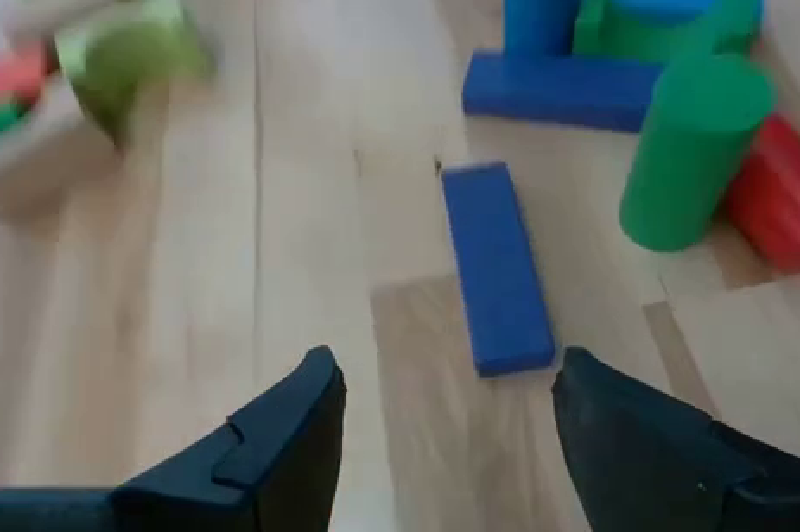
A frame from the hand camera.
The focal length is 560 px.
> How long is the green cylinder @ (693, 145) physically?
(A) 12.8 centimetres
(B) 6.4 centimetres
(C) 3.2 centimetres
B
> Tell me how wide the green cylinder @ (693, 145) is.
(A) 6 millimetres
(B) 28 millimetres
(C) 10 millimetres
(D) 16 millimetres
B
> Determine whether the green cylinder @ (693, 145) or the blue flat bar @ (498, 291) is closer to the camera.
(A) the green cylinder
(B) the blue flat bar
A
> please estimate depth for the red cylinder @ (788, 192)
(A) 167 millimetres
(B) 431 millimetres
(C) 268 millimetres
A
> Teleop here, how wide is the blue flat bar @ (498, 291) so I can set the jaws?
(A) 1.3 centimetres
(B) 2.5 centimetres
B
